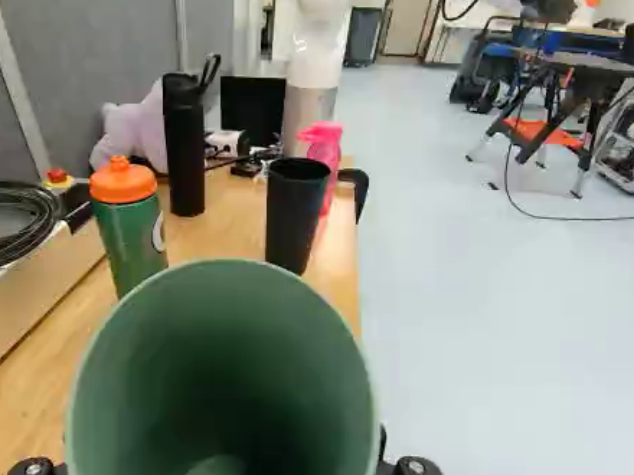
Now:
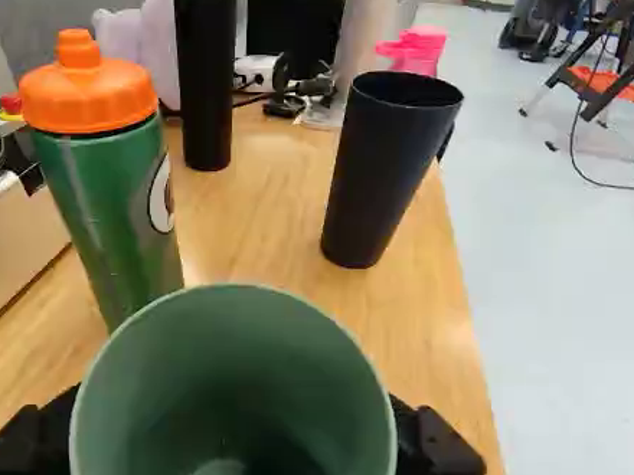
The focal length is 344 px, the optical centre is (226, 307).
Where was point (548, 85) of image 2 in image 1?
[488, 134]
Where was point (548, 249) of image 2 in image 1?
[489, 274]
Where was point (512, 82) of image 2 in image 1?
[459, 132]
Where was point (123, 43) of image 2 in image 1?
[126, 126]
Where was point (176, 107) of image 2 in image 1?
[165, 171]
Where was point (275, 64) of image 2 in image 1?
[239, 137]
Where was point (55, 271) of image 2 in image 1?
[83, 284]
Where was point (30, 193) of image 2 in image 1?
[73, 233]
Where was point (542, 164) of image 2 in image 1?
[483, 201]
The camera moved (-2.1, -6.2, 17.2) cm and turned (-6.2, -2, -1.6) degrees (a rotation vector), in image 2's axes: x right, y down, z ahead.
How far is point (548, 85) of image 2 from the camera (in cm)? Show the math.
In image 1: (488, 134)
Lens distortion: too large to triangulate
Depth by eye ~ 238.8 cm
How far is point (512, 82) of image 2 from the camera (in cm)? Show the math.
In image 1: (459, 132)
Lens distortion: too large to triangulate
Depth by eye ~ 313.4 cm
